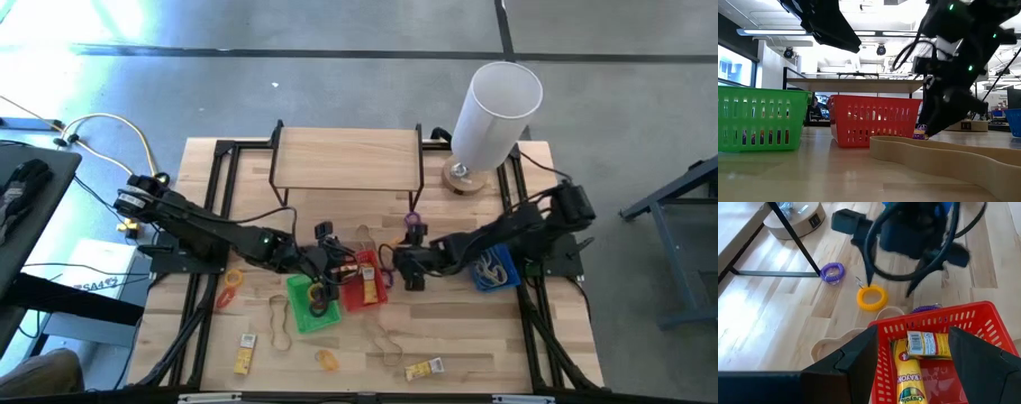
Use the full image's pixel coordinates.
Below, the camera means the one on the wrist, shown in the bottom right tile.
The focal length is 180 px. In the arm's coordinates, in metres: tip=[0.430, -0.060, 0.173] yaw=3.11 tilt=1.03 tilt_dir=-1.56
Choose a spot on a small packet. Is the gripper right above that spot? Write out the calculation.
Small packet: pixel (926, 342)
Spot straight below the gripper: (914, 387)
Offset right in the picture ≈ 0.017 m
Offset up in the picture ≈ 0.049 m
Picture right, in the arm's axes = (cos(yaw), sin(yaw)) = (cos(3.11), sin(3.11)) = (-1.000, 0.032)
Picture up, in the arm's axes = (-sin(yaw), cos(yaw)) = (-0.032, -1.000)
Move = offset right * picture right + offset up * picture up = 0.017 * (-1.000, 0.032) + 0.049 * (-0.032, -1.000) = (-0.019, -0.048) m
Goal = tip + move = (0.430, -0.060) + (-0.019, -0.048) = (0.411, -0.108) m
Distance to move = sqrt((-0.019)^2 + (-0.048)^2) = 0.052 m
Lined up (within 0.02 m)? 0.052 >= 0.02, so no
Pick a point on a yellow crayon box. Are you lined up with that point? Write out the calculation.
Yellow crayon box: pixel (909, 383)
Spot straight below the gripper: (914, 387)
Offset right in the picture ≈ -0.005 m
Offset up in the picture ≈ 0.005 m
Picture right, in the arm's axes = (cos(yaw), sin(yaw)) = (cos(3.11), sin(3.11)) = (-1.000, 0.032)
Picture up, in the arm's axes = (-sin(yaw), cos(yaw)) = (-0.032, -1.000)
Move = offset right * picture right + offset up * picture up = -0.005 * (-1.000, 0.032) + 0.005 * (-0.032, -1.000) = (0.005, -0.005) m
Goal = tip + move = (0.430, -0.060) + (0.005, -0.005) = (0.435, -0.065) m
Distance to move = sqrt(0.005^2 + (-0.005)^2) = 0.007 m
Lined up (within 0.02 m)? 0.007 < 0.02, so yes
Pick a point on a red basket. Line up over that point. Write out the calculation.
Red basket: pixel (943, 381)
Spot straight below the gripper: (914, 387)
Offset right in the picture ≈ 0.038 m
Offset up in the picture ≈ 0.015 m
Picture right, in the arm's axes = (cos(yaw), sin(yaw)) = (cos(3.11), sin(3.11)) = (-1.000, 0.032)
Picture up, in the arm's axes = (-sin(yaw), cos(yaw)) = (-0.032, -1.000)
Move = offset right * picture right + offset up * picture up = 0.038 * (-1.000, 0.032) + 0.015 * (-0.032, -1.000) = (-0.038, -0.014) m
Goal = tip + move = (0.430, -0.060) + (-0.038, -0.014) = (0.392, -0.074) m
Distance to move = sqrt((-0.038)^2 + (-0.014)^2) = 0.040 m
Lined up before moving (within 0.02 m)? 0.040 >= 0.02, so no
